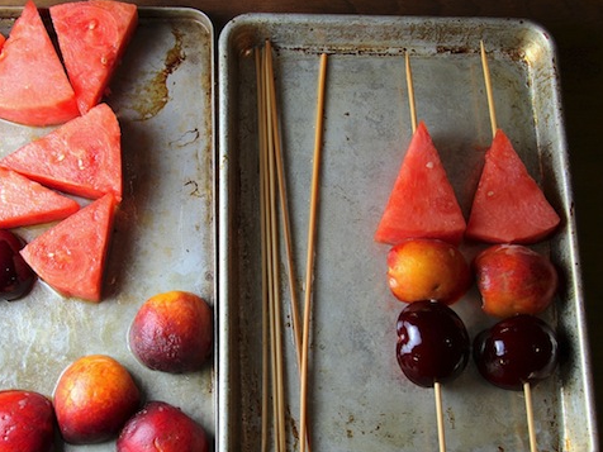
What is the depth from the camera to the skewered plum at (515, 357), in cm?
61.2
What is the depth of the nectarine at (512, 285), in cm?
62.5
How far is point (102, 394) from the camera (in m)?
0.612
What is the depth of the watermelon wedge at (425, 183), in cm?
63.9
